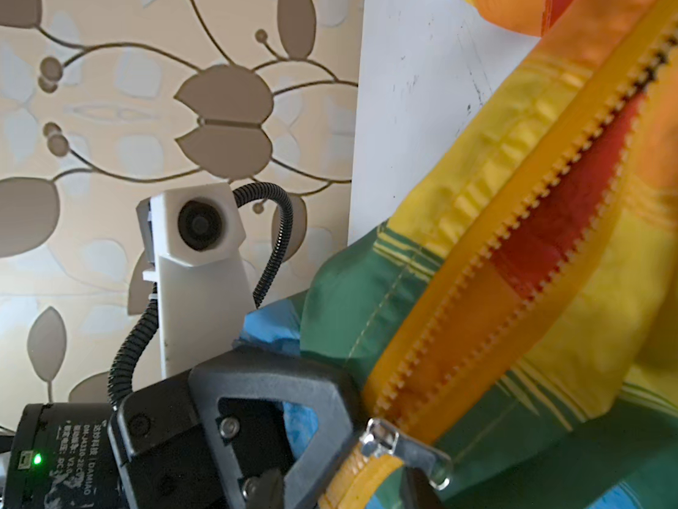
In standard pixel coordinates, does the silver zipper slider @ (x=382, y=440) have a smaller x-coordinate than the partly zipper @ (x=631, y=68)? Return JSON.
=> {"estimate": "yes"}
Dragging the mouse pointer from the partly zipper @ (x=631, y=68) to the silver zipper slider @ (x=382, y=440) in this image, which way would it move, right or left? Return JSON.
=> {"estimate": "left"}
